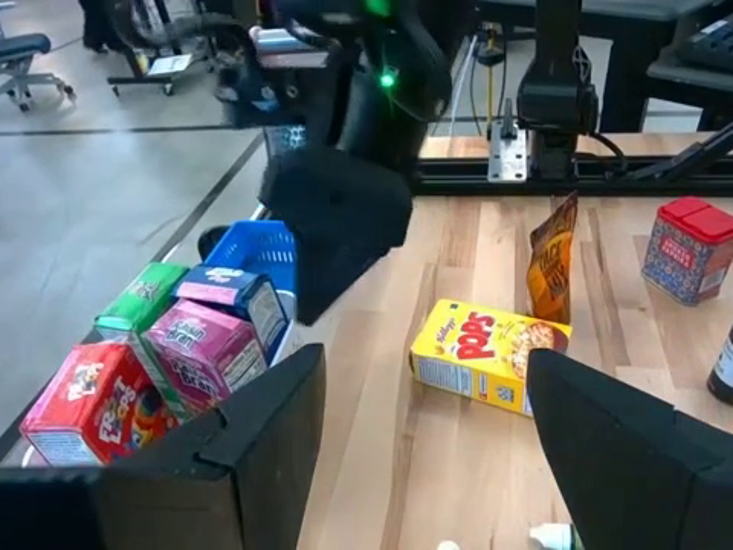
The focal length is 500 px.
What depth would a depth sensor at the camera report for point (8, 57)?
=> 3717 mm.
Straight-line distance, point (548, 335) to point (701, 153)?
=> 350 mm.
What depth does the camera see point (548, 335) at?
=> 407 mm.
